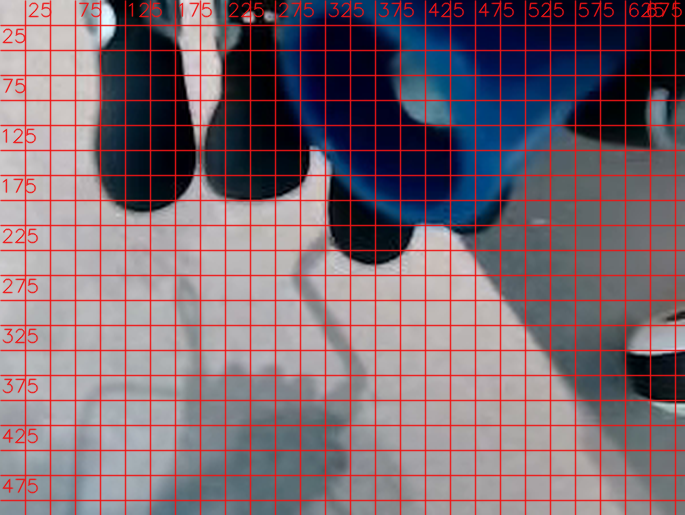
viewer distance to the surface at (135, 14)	11 centimetres
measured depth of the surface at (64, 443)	38 centimetres
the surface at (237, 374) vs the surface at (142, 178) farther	The surface at (237, 374)
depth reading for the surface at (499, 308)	49 centimetres
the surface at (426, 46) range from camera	7 centimetres
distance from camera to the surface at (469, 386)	47 centimetres
